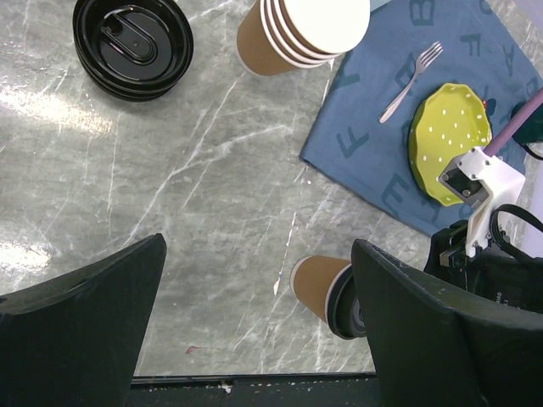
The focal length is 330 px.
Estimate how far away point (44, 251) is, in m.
0.300
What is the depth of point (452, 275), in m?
0.258
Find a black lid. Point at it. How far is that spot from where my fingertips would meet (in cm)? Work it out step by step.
Where the fingertips would meet: at (257, 245), depth ≈ 14.9 cm
Black lid: at (134, 44), depth ≈ 27.9 cm
Forward = object depth - fingertip depth = 27.9 - 14.9 = 13.0 cm
Right of the fingertips ≈ -10.9 cm
Down from the fingertips ≈ -15.4 cm
Straight-line distance = √(forward² + right² + down²) = √(13.0² + (-10.9)² + (-15.4)²) = 22.9 cm
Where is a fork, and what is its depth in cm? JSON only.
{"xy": [434, 51], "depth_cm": 51.4}
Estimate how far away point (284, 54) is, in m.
0.293
